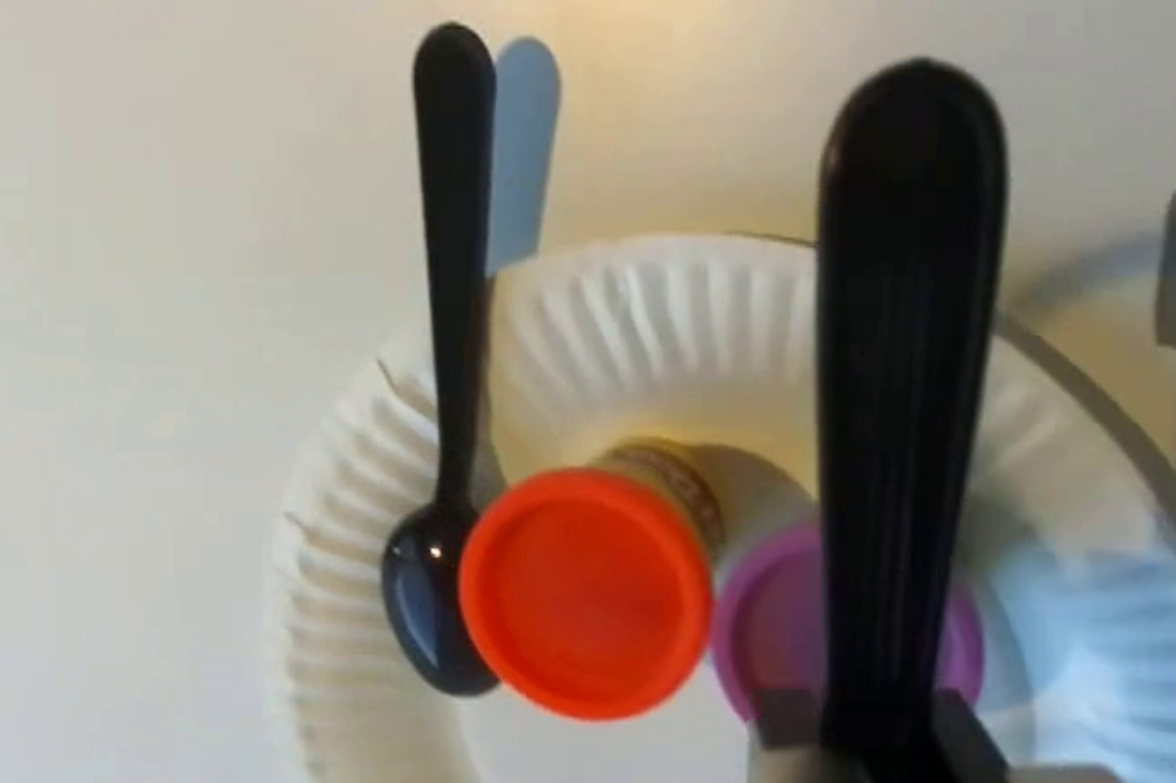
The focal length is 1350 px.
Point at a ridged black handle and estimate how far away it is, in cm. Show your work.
Pixel: (455, 59)
Endpoints: (454, 24), (454, 503)
Span in pixels = 503 - 24 = 479 px
Real span: about 10.2 cm
Distance from the camera = focal length * real span / span in pixels = 1350 * 10.2 / 479 = 28.7 cm
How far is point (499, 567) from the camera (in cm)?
26.3
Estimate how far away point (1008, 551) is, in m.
0.29
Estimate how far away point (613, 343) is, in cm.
29.0
